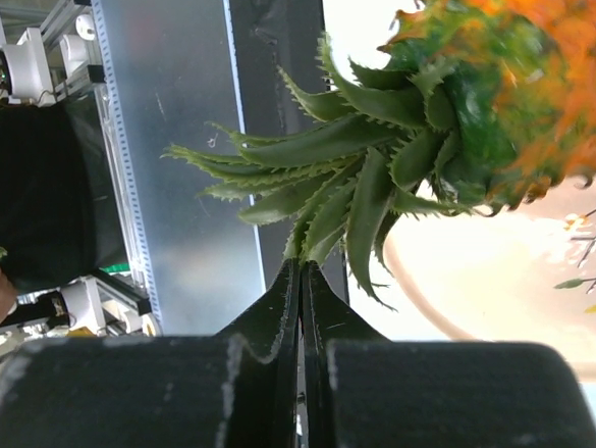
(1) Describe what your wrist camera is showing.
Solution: A black gripper reaches toward the spiky green leaves of a green and orange pineapple, which lies beside a pale surface with a plant pattern, with a grey panel and some equipment to the left.
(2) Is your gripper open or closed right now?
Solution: Closed or nearly closed
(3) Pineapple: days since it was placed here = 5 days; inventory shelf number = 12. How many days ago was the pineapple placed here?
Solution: The pineapple was placed here 5 days ago.
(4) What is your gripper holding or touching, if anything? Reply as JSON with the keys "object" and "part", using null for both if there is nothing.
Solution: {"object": "pineapple", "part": "green leaves"}
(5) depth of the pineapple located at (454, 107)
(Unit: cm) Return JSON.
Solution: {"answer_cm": 13.8}
